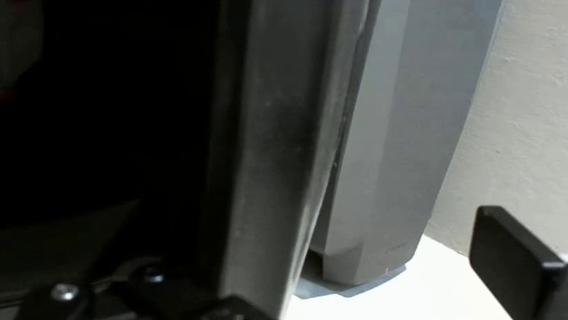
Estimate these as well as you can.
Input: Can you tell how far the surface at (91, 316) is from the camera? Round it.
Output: 10 centimetres
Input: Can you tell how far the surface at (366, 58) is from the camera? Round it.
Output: 41 centimetres
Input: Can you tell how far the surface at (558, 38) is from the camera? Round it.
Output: 58 centimetres
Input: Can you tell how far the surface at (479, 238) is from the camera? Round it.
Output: 16 centimetres
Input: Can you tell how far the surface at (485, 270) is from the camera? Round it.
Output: 16 centimetres
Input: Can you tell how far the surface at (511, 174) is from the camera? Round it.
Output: 63 centimetres
